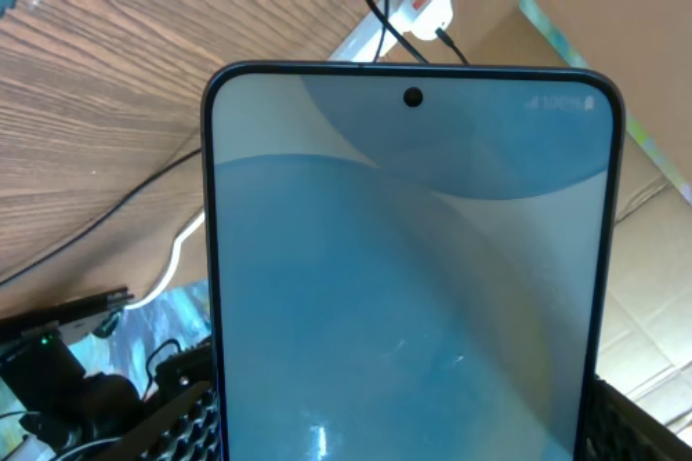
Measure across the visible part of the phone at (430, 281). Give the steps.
Physical span ≈ 7.3 cm
Opposite edges: (210, 278), (604, 284)
Span in pixels = √((604 - 210)² + (284 - 278)²) = 394 px
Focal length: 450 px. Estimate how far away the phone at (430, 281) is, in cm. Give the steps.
Distance = focal length × physical span / span in pixels = 450 × 7.3 / 394 = 8.3 cm
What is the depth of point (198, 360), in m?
0.382
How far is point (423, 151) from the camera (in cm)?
7.8
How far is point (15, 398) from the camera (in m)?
0.497
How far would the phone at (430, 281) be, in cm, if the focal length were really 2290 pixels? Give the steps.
Distance = focal length × physical span / span in pixels = 2290 × 7.3 / 394 = 42.4 cm
